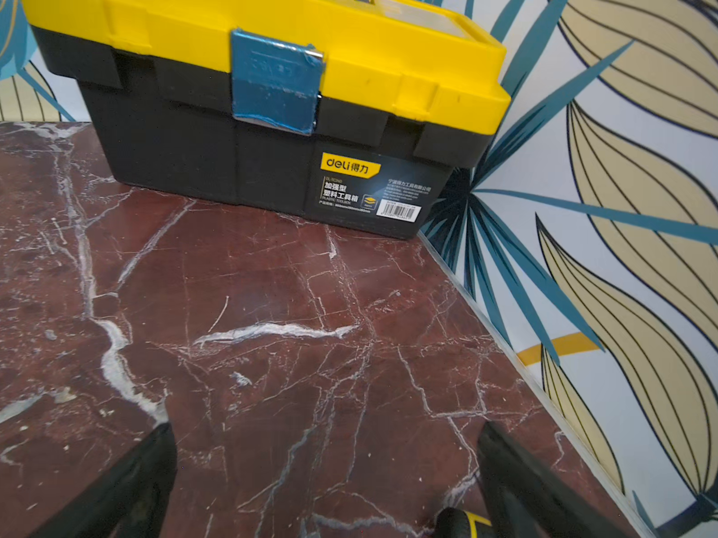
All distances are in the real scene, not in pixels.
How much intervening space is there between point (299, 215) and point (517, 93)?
0.241m

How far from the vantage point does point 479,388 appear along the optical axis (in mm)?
262

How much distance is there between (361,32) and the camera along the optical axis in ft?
0.702

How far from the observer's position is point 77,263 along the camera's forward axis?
0.734 ft

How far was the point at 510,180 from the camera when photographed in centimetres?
33.1

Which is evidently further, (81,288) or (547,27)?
(547,27)

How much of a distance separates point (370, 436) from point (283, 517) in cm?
7.0

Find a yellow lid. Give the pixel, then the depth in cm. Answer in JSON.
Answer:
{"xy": [180, 34], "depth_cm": 19.5}

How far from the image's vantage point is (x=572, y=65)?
27.0 cm

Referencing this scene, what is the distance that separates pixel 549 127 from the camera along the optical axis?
0.958 feet

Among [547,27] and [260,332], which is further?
[547,27]

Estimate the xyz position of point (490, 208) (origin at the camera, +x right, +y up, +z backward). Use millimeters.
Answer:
(143, 64, -358)

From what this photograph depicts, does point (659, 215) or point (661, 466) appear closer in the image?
point (659, 215)

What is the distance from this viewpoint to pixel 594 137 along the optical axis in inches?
10.44

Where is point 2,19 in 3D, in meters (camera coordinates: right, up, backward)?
(-0.386, 0.253, -0.280)

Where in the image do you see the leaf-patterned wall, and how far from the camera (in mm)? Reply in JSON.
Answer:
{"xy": [648, 186], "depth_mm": 245}

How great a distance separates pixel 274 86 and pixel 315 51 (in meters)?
0.037

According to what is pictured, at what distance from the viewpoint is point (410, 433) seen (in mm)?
222

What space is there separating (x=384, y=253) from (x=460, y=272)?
13.0 cm
